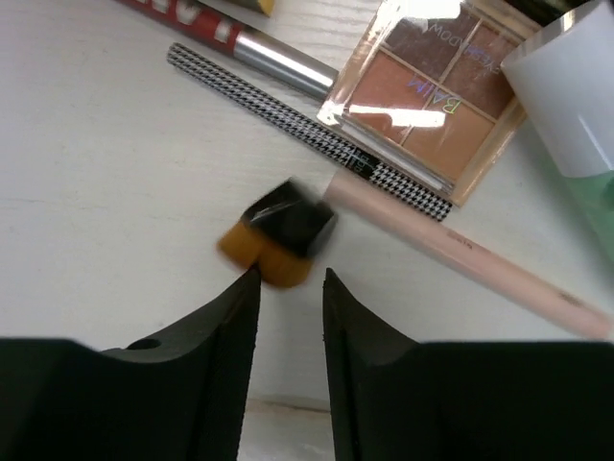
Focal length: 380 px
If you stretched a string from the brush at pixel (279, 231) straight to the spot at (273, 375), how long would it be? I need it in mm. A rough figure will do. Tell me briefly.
Straight line: 83 millimetres.
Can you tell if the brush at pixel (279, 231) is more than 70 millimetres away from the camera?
Yes.
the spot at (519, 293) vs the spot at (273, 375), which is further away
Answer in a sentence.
It's the spot at (273, 375).
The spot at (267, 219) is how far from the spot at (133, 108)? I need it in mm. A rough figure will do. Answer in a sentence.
I'd say 81 millimetres.
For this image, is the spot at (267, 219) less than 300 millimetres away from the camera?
Yes.
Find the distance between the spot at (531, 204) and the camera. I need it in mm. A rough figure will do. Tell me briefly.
About 152 millimetres from the camera.
